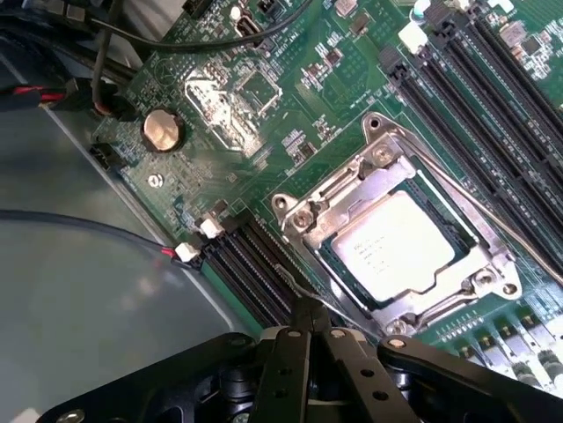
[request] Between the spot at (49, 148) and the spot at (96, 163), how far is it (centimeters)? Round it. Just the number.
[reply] 2
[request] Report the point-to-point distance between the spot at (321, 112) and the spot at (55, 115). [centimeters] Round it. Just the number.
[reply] 14
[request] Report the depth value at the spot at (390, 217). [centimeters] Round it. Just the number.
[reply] 15
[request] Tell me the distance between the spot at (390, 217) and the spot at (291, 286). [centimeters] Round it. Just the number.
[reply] 6
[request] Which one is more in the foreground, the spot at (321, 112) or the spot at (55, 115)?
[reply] spot at (321, 112)
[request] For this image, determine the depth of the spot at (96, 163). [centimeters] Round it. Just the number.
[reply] 19
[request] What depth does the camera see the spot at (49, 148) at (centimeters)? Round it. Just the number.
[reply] 17
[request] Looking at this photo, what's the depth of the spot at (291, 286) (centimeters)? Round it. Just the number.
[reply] 18
